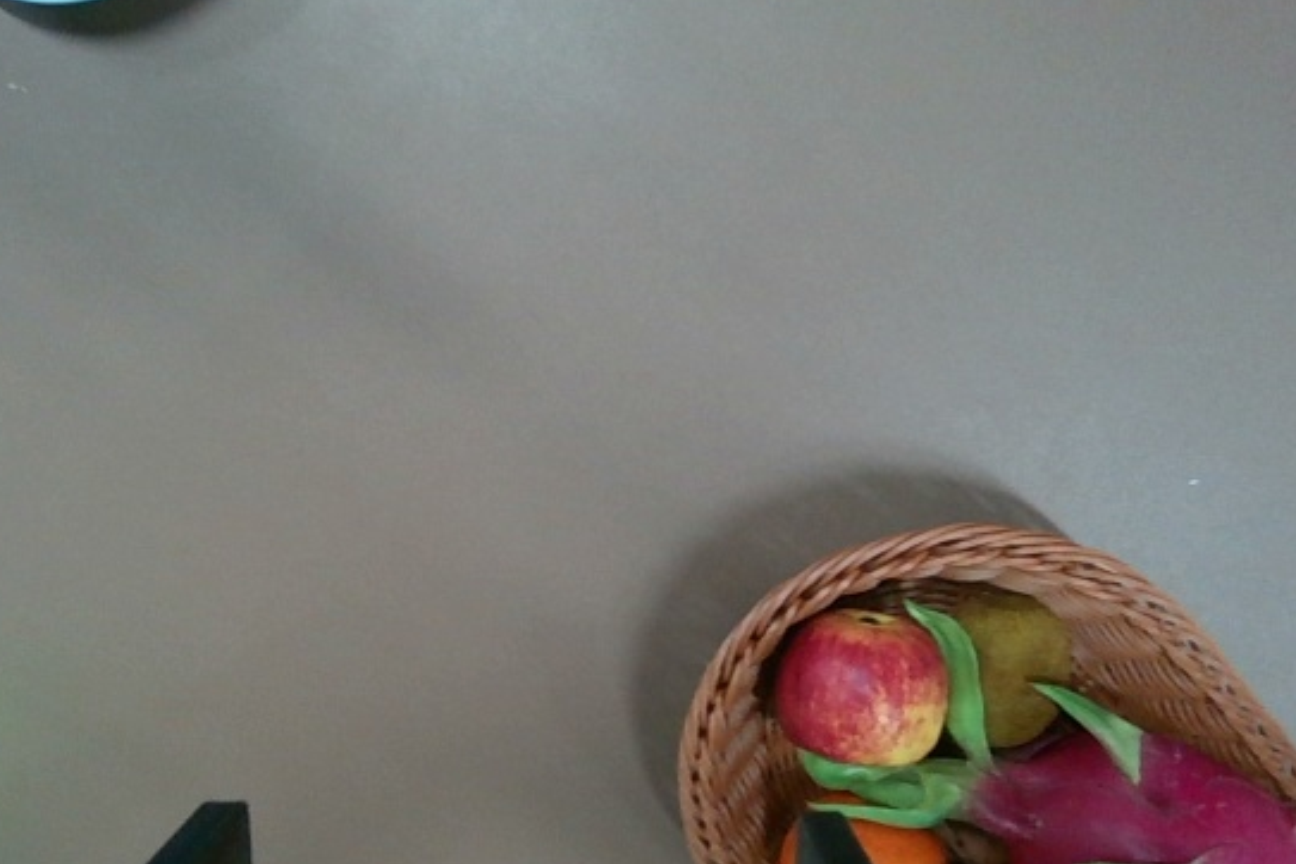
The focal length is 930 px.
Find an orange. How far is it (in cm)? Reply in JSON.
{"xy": [912, 862], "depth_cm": 41.0}
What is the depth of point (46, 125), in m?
0.462
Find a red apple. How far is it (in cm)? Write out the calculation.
Position in the image: (865, 671)
Edges: (776, 687), (946, 687)
Size in the image = 946 - 776 = 170 px
Physical size ≈ 7.1 cm
Depth = focal length × physical size / size in the image = 930 × 7.1 / 170 = 38.8 cm
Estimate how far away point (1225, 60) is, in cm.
38.9
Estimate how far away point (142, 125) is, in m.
0.455
